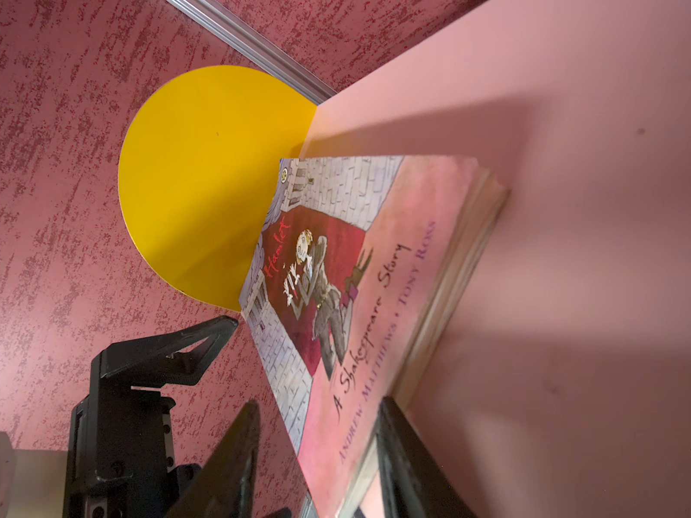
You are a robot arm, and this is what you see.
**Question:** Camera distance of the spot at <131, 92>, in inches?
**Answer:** 17.1 inches

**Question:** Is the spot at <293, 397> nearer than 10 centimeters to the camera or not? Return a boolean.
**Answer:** False

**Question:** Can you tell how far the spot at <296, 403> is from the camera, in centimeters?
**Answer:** 14.2 centimeters

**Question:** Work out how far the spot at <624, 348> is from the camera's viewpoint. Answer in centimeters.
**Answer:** 6.9 centimeters

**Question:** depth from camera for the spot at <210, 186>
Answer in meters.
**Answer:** 0.236 meters

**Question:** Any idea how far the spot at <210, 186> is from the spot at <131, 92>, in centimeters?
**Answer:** 36.5 centimeters

